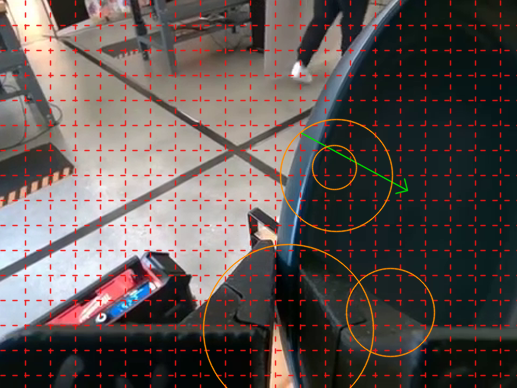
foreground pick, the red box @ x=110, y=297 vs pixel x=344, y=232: Pixel x=344, y=232
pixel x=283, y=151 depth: 2.3 m
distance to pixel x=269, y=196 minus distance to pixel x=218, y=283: 0.4 m
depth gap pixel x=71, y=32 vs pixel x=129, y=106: 1.7 m
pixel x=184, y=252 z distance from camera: 1.7 m
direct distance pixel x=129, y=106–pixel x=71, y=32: 2.6 m
